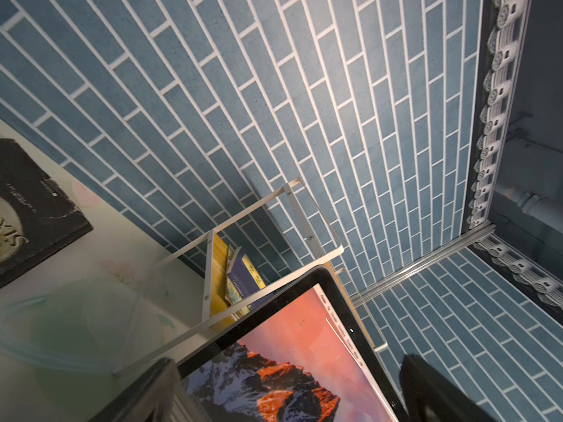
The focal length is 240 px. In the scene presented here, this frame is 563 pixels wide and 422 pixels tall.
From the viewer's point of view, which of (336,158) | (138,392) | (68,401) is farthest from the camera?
(336,158)

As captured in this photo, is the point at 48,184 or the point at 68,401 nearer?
the point at 68,401

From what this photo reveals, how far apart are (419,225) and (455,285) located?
0.26 m

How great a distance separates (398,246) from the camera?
33.42 inches

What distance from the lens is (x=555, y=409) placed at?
21.37 inches

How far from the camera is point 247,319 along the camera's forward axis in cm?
18.3

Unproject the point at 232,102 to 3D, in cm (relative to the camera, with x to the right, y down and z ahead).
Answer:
(-9.6, -19.6, 47.8)

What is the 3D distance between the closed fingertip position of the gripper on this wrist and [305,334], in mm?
110

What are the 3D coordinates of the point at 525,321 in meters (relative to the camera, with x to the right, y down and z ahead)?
(0.743, 0.315, 0.676)

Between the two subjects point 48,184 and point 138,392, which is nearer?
point 138,392

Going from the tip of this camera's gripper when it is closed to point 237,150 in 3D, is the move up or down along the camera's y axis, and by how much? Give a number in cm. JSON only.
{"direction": "up", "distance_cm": 17.7}

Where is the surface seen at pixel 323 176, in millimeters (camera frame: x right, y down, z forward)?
(109, -79, 611)

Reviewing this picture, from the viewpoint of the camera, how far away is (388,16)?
17.98 inches

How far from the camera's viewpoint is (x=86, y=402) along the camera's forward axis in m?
0.28

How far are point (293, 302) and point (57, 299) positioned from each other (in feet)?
1.11

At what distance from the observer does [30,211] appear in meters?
0.33

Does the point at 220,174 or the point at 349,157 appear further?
the point at 349,157

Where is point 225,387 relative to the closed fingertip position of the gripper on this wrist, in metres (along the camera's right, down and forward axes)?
(-0.049, 0.082, 0.100)

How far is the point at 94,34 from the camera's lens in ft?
1.26

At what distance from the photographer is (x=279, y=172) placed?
0.58 m

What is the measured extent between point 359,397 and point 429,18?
0.61 m

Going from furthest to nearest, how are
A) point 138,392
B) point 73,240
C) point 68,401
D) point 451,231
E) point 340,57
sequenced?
1. point 451,231
2. point 340,57
3. point 73,240
4. point 68,401
5. point 138,392

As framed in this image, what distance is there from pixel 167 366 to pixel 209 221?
54.4 cm

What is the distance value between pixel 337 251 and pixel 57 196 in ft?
1.43

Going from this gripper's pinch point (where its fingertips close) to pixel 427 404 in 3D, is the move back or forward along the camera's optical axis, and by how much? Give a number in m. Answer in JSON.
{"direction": "back", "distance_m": 0.024}

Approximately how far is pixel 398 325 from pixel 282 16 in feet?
3.05

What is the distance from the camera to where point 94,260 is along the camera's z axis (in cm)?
39.9
